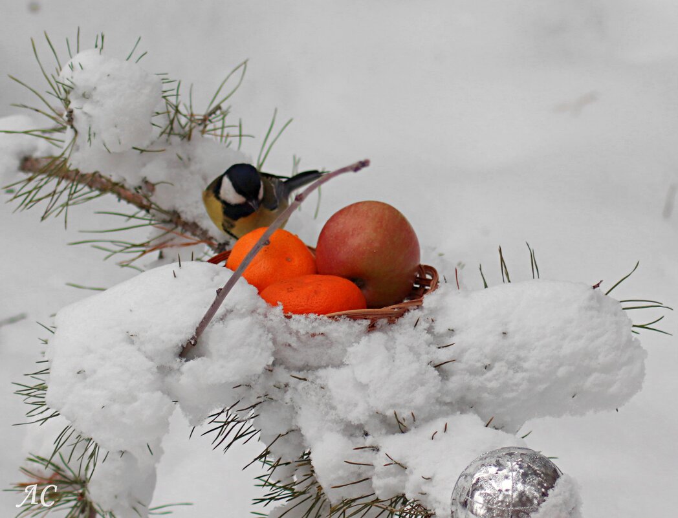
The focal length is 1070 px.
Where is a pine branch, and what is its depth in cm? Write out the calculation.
Pixel: (114, 191)
Edges: (25, 158), (216, 243)
Apparent span = √((216 - 25)² + (243 - 158)²) = 209 px
Real span ≈ 15.3 cm
Distance = focal length · real span / apparent span = 1070 · 15.3 / 209 = 78.3 cm
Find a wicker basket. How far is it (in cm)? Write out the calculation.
Pixel: (380, 313)
Edges: (207, 260), (423, 299)
Apparent span = √((423 - 207)² + (299 - 260)²) = 219 px
Real span ≈ 12.8 cm
Distance = focal length · real span / apparent span = 1070 · 12.8 / 219 = 62.5 cm
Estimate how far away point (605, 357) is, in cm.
56.4
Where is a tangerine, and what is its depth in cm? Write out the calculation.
Pixel: (315, 294)
Edges: (259, 294), (364, 295)
Apparent span = √((364 - 259)² + (295 - 294)²) = 105 px
Real span ≈ 5.8 cm
Distance = focal length · real span / apparent span = 1070 · 5.8 / 105 = 59.1 cm
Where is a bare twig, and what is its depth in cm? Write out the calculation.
Pixel: (260, 246)
Edges: (179, 354), (366, 159)
Apparent span = √((366 - 179)² + (354 - 159)²) = 270 px
Real span ≈ 13.3 cm
Distance = focal length · real span / apparent span = 1070 · 13.3 / 270 = 52.7 cm
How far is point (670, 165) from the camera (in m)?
0.983
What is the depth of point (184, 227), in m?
0.803
